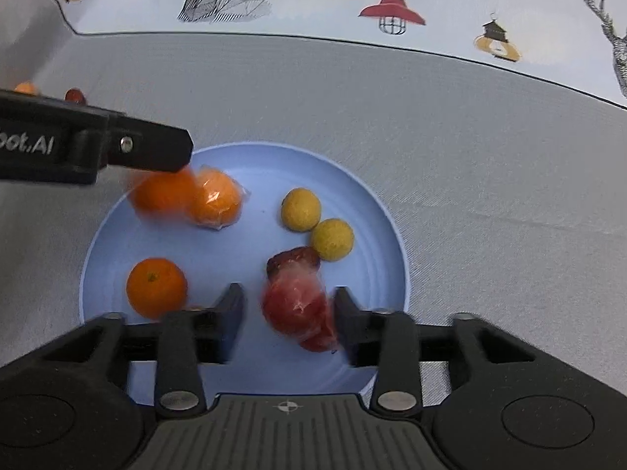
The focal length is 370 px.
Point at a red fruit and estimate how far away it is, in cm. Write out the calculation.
Position in the image: (293, 300)
Endpoints: (284, 334), (306, 269)
Span in the image = sqrt((306 - 284)^2 + (334 - 269)^2) = 69 px
Actual span ≈ 2.6 cm
Distance = focal length * actual span / span in the image = 370 * 2.6 / 69 = 13.9 cm
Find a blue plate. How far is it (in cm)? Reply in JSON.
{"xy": [268, 363], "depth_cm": 19.6}
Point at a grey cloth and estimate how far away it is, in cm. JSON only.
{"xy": [534, 202], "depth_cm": 25.1}
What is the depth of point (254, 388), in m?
0.19
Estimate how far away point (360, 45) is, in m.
0.37
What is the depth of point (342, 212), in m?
0.24
